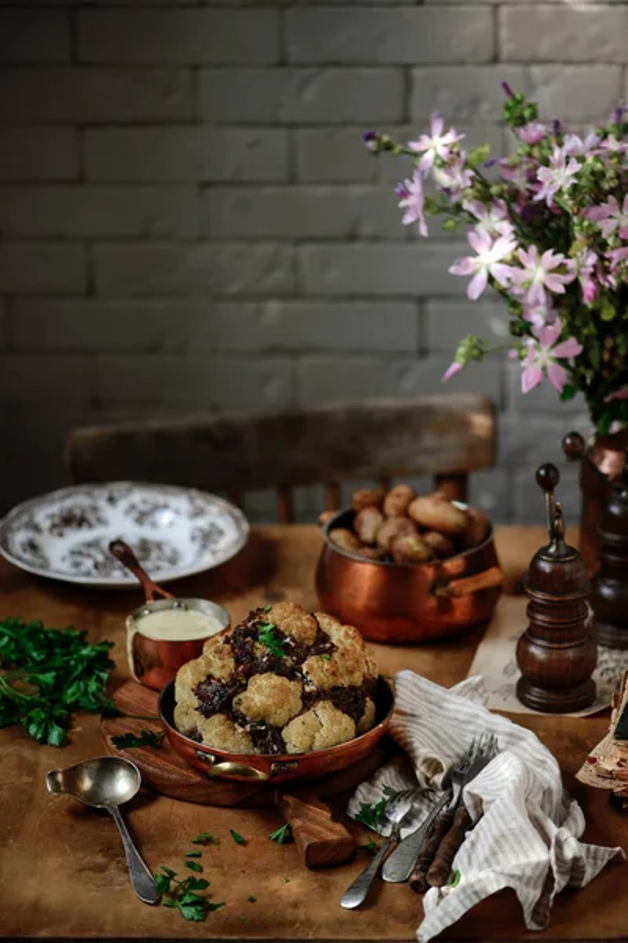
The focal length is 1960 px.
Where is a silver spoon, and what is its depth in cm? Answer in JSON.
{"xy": [109, 797], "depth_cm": 161.0}
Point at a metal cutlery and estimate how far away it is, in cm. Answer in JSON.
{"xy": [372, 868], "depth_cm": 150.0}
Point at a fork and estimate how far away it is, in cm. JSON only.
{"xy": [418, 836], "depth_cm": 154.2}
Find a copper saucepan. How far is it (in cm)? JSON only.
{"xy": [284, 759], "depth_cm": 157.4}
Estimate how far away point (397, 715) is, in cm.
170.9
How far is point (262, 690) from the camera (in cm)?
159.6
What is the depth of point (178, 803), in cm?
162.1
